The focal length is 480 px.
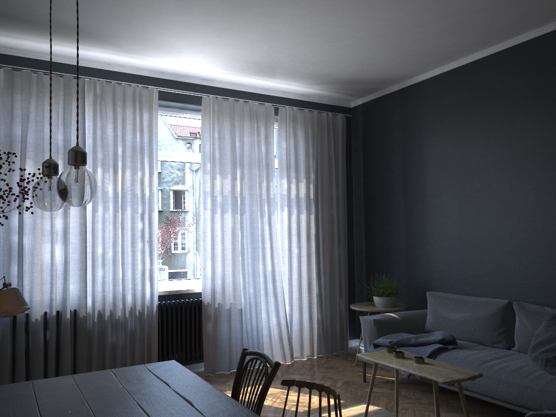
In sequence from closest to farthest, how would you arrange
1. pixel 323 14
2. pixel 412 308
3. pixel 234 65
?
1. pixel 323 14
2. pixel 234 65
3. pixel 412 308

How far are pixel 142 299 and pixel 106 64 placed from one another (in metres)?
2.23

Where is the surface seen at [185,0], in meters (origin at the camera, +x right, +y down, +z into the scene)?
(-0.65, -1.51, 3.37)

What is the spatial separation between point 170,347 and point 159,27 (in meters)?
2.84

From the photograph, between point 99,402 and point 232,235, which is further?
point 232,235

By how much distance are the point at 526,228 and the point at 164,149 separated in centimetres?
350

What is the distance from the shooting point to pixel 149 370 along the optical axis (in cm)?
224

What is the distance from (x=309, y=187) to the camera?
5393 mm

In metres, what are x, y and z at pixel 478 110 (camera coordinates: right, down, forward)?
(1.85, -0.97, 4.44)

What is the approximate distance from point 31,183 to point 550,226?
4272 millimetres

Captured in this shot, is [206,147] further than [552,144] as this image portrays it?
Yes

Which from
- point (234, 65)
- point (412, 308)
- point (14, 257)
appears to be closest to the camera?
point (14, 257)

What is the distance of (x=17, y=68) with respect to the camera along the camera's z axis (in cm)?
400

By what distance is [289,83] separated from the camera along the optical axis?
521cm

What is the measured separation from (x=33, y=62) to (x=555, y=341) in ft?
15.2

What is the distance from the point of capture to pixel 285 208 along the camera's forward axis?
5265 millimetres

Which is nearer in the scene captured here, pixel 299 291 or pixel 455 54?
pixel 455 54

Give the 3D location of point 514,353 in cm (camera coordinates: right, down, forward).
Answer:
(179, 104, 365)

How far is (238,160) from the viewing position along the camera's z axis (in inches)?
197

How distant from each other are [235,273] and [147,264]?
2.91 ft

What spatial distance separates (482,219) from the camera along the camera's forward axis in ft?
14.4

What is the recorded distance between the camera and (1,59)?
4.11 meters

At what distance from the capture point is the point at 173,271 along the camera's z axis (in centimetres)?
500
